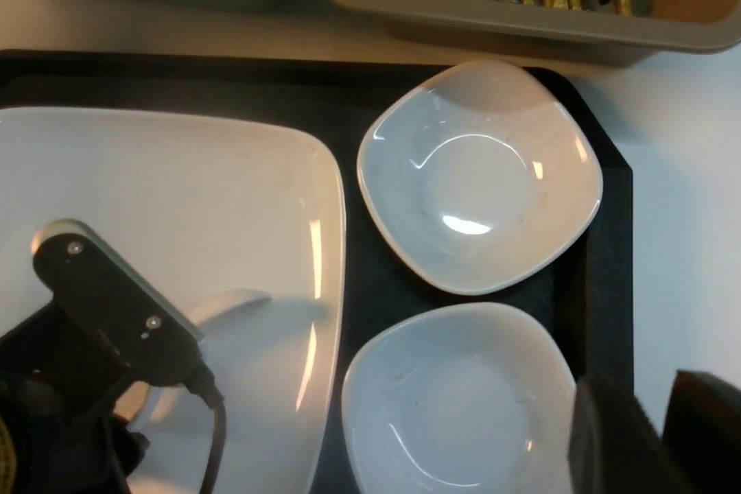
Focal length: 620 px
How broad is the dish located at (479, 167) (cm)?

~12.8 centimetres

